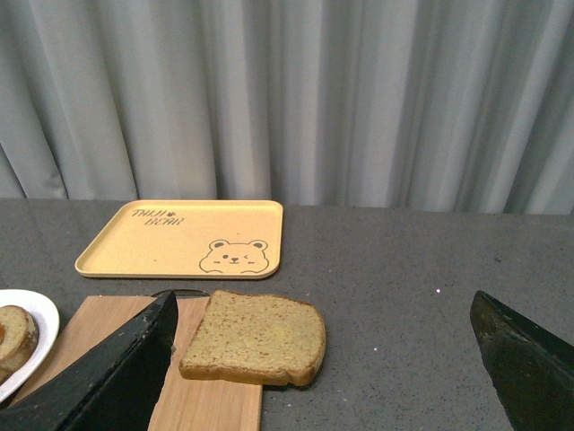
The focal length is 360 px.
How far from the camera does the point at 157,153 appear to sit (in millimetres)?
683

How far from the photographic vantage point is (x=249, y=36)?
0.57 m

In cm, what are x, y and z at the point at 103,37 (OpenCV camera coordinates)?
(-30.8, -30.6, 59.3)

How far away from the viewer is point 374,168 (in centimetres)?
69.2

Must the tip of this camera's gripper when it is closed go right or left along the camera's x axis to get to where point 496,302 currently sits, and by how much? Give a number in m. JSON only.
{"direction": "right", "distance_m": 0.046}

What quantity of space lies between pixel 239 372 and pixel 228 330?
0.05 meters

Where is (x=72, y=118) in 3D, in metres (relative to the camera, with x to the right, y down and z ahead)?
(-0.382, -0.179, 0.628)

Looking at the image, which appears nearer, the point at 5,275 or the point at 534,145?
the point at 5,275

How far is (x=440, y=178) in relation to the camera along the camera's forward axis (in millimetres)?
690

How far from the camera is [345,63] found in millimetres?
625

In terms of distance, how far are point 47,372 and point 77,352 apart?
0.03 meters

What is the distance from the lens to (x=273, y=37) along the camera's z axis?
60.6 cm

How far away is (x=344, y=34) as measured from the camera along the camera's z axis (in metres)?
0.60

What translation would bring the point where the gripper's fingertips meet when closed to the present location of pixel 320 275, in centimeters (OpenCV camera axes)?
(4.1, 6.0, 43.3)

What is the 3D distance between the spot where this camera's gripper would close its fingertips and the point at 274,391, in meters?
0.31

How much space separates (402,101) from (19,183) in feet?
2.55

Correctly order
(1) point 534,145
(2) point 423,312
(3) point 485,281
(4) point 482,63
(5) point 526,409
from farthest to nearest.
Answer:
(1) point 534,145, (4) point 482,63, (3) point 485,281, (2) point 423,312, (5) point 526,409

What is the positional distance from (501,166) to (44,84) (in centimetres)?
84.6

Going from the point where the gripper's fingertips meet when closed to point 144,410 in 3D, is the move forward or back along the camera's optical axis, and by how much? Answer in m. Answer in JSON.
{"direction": "back", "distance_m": 0.018}

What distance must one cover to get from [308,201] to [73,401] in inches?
27.02

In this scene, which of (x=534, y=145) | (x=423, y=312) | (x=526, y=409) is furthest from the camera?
(x=534, y=145)

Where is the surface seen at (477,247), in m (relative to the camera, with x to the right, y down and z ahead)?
(0.320, 0.046, 0.599)

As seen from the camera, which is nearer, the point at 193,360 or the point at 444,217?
the point at 193,360

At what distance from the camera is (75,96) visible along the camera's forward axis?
0.61 metres

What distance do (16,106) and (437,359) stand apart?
2.587ft

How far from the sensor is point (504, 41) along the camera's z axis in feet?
1.89

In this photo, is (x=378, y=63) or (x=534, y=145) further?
(x=534, y=145)
